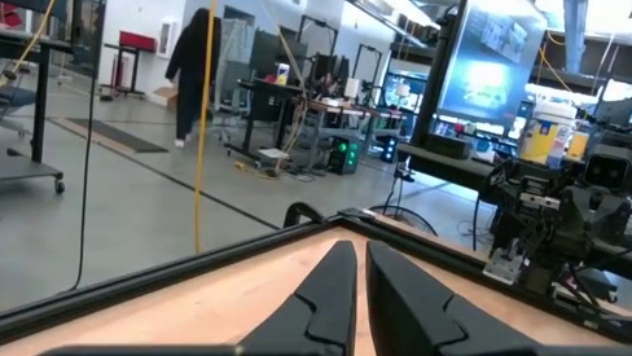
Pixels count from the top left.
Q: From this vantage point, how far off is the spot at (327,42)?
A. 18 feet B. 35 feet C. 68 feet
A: A
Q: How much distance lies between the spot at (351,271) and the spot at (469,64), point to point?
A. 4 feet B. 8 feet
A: A
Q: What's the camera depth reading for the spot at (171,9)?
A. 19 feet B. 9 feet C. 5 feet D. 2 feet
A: A
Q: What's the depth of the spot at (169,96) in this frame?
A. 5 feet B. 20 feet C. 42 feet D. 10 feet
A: B
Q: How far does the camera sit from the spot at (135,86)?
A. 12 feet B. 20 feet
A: B
